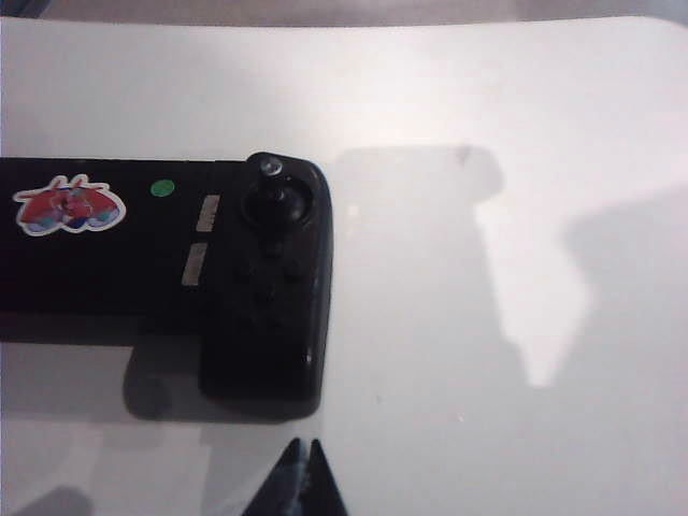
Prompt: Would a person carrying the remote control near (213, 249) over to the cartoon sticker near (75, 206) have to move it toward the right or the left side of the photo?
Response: left

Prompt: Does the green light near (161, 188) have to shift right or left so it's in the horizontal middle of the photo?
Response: right

